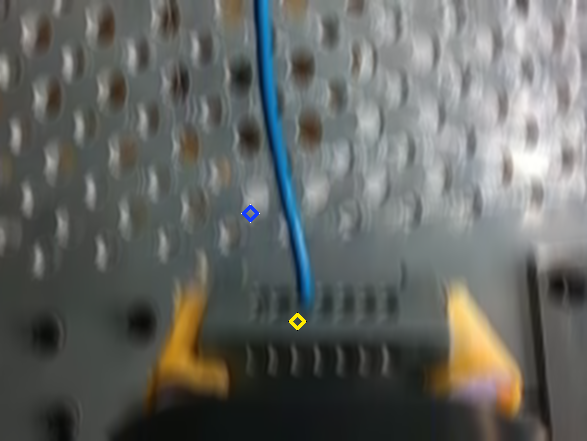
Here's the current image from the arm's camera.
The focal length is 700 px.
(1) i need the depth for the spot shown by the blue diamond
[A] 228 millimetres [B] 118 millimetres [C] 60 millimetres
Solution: [A] 228 millimetres
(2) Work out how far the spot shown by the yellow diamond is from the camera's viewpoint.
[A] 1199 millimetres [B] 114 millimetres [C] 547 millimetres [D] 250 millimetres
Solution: [B] 114 millimetres
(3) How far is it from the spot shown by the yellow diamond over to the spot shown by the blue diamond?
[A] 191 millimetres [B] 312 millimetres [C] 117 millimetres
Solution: [C] 117 millimetres
